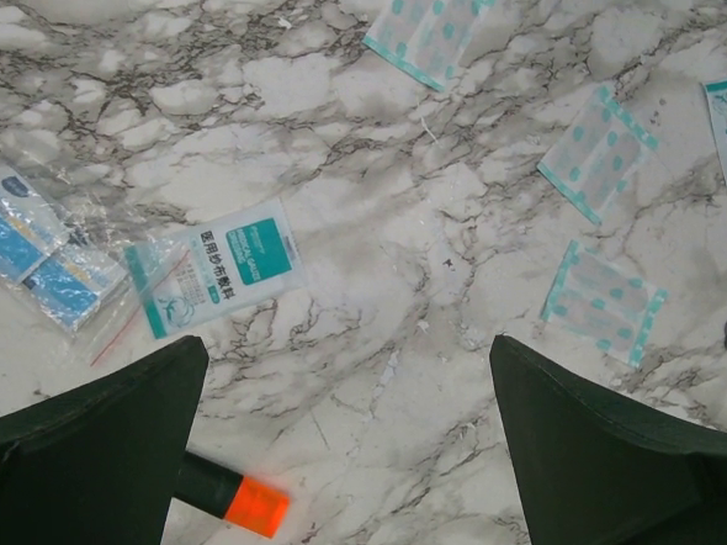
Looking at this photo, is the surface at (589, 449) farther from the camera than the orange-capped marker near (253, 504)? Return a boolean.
False
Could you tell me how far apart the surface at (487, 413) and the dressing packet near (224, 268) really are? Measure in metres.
Just about 0.203 metres.
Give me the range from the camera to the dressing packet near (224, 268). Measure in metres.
The camera is 0.304 metres from the dressing packet near (224, 268).
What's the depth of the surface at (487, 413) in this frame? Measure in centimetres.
I'd estimate 33.3 centimetres.
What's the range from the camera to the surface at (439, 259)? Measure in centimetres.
Roughly 33.5 centimetres from the viewpoint.
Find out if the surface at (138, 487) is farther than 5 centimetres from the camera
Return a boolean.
True
